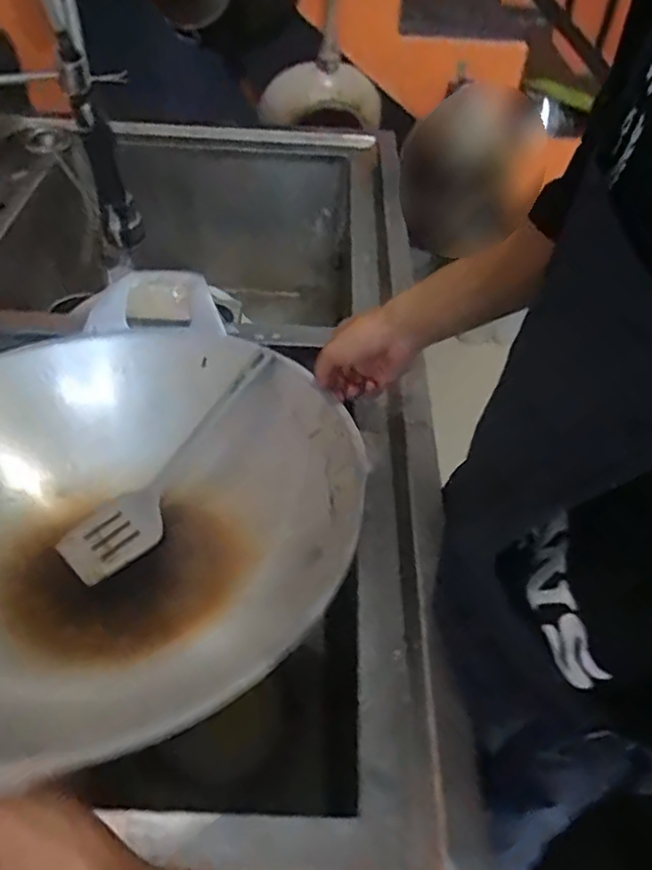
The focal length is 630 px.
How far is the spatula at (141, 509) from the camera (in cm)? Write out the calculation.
Opposite edges: (61, 557), (273, 355)
True size: about 32.9 cm
Size in the image = sqrt((273 - 61)^2 + (557 - 355)^2) = 293 px
Depth = focal length * true size / size in the image = 630 * 32.9 / 293 = 70.7 cm
